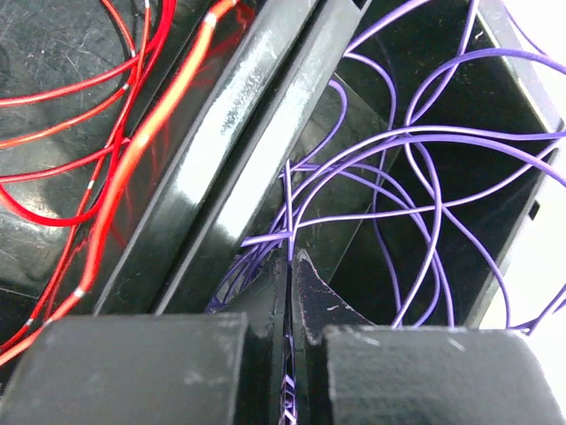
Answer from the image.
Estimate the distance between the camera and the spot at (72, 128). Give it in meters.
Approximately 0.119 m.
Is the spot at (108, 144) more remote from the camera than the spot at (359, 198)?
no
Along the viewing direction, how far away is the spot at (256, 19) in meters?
It's about 0.068 m away.
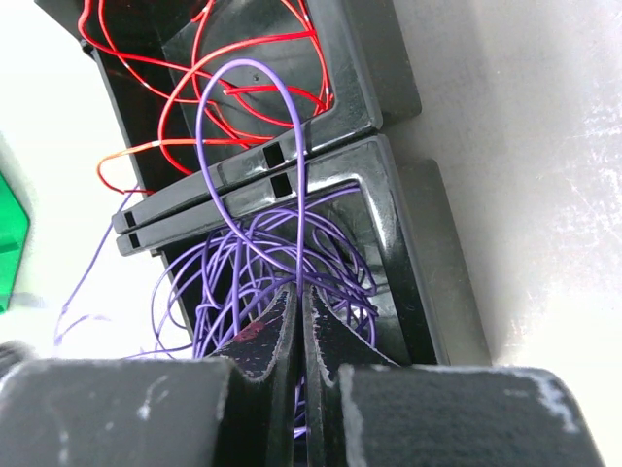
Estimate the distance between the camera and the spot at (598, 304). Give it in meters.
Approximately 0.147 m.
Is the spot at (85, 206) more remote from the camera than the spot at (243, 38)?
yes
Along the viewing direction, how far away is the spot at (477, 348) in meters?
It's about 0.156 m away.
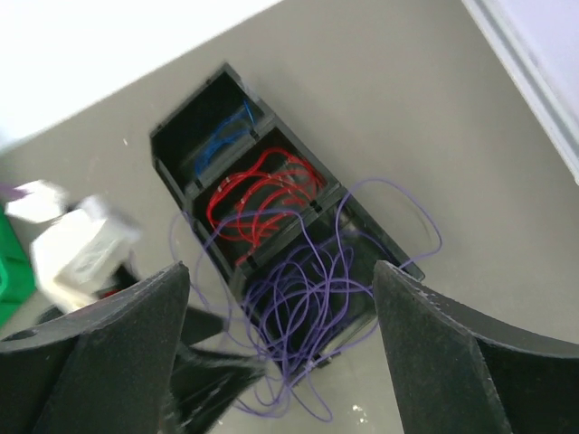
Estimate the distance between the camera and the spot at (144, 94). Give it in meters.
Approximately 0.616 m.
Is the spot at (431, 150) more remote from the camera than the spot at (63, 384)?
yes
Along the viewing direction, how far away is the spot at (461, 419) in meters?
It's about 0.076 m away.
